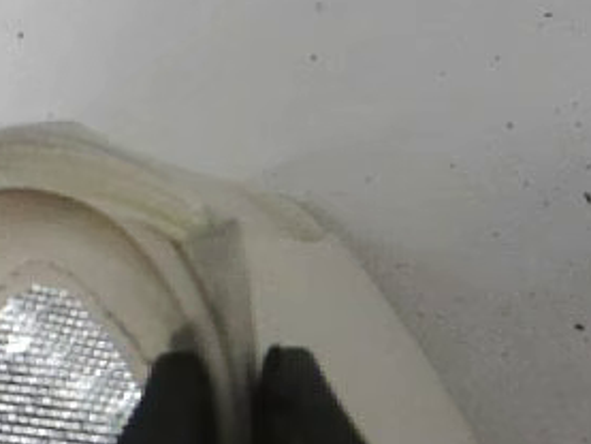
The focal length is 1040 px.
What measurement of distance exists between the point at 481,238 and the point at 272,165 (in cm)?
5.1

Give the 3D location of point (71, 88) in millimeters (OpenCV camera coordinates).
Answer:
(-56, -33, 258)

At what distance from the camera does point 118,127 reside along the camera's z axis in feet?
0.838

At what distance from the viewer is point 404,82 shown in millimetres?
242

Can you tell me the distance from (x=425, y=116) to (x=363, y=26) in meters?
0.026

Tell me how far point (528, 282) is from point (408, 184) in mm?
34

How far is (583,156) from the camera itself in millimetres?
233

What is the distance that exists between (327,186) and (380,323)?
0.112 ft

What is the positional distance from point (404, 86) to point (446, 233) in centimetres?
3.5

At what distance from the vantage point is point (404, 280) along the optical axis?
24.0 cm

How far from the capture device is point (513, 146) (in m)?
0.236

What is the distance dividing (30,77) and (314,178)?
3.04 inches

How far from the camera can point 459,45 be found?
9.43 inches

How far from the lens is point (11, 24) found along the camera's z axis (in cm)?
26.2

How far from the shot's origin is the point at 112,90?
0.840 feet

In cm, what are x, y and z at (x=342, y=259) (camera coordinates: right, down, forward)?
(1.1, 0.9, 24.1)

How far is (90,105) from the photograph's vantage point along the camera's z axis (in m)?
0.257

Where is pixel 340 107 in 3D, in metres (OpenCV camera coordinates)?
(0.010, -0.027, 0.245)
